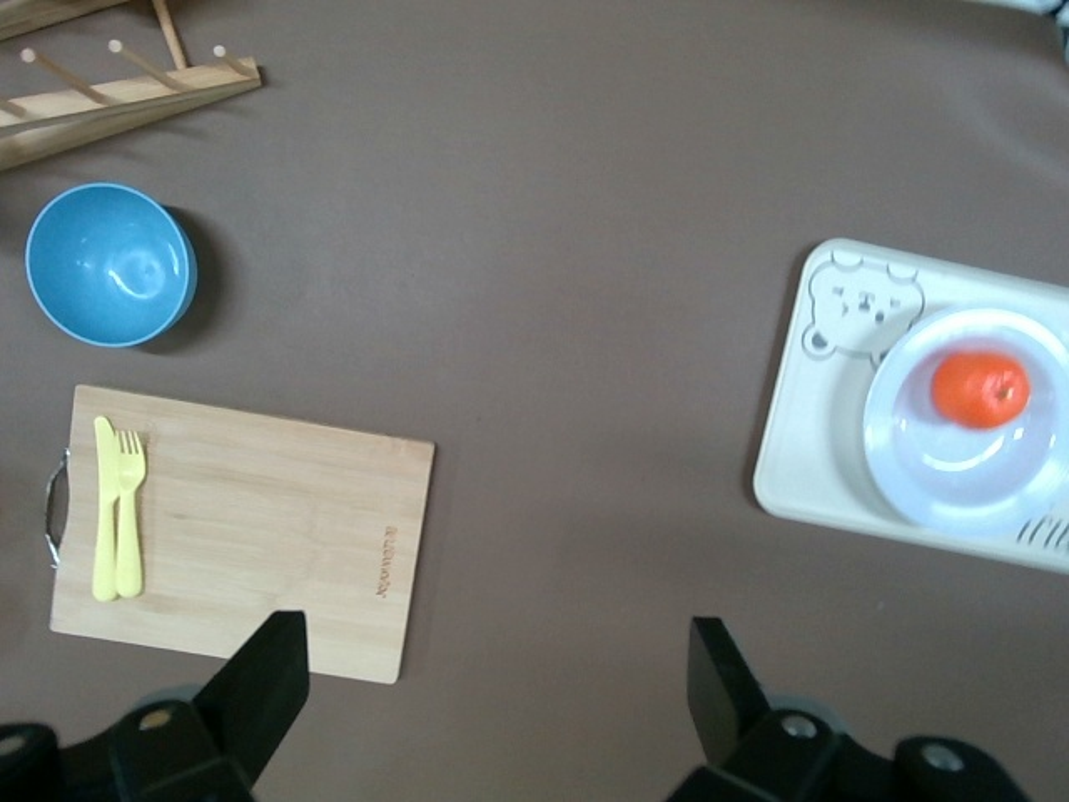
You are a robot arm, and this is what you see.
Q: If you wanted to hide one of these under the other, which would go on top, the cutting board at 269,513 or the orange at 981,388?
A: the cutting board
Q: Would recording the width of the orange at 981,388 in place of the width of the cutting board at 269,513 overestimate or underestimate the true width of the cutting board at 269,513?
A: underestimate
